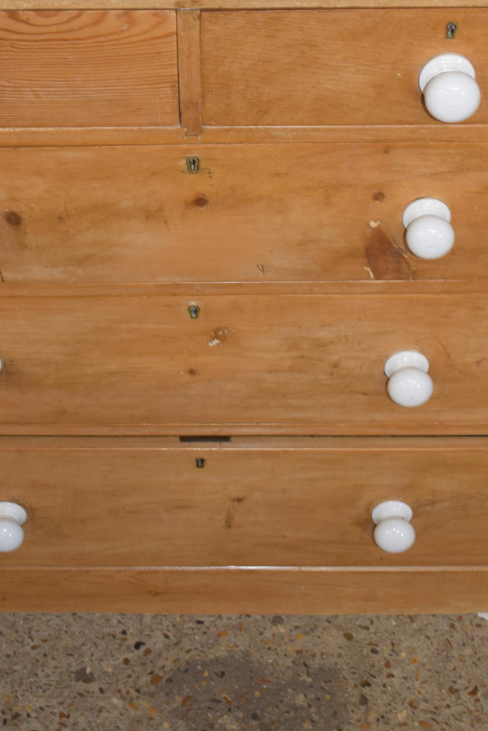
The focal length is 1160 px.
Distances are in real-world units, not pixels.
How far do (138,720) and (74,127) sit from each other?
0.92m

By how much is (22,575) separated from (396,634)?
0.58 meters

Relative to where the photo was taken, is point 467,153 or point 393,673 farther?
point 393,673

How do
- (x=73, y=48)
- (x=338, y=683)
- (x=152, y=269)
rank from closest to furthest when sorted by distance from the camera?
(x=73, y=48), (x=152, y=269), (x=338, y=683)

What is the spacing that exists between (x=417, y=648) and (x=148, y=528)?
46 cm

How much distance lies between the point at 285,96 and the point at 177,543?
0.77 meters

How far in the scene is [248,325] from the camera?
59.7 inches

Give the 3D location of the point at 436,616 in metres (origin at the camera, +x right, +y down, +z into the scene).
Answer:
(0.30, 0.39, 1.92)

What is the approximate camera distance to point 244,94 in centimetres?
128

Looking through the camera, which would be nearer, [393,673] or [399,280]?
[399,280]

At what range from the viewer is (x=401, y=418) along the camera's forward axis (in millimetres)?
1637

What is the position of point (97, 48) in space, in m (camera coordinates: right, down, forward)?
(-0.16, -0.34, 1.23)

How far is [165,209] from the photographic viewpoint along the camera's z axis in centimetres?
138

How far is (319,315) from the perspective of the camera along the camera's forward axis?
4.95ft

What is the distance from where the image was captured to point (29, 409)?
161 centimetres

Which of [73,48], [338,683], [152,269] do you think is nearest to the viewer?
[73,48]

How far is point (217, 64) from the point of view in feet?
4.12

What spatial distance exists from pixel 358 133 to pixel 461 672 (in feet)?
3.01

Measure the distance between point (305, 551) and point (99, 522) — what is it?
1.02 ft

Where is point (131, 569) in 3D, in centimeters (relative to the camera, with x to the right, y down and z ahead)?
(-17, 30, 182)

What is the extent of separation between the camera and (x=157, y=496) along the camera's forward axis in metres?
1.72

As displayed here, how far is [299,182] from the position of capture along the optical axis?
1360mm

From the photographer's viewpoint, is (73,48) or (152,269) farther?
(152,269)
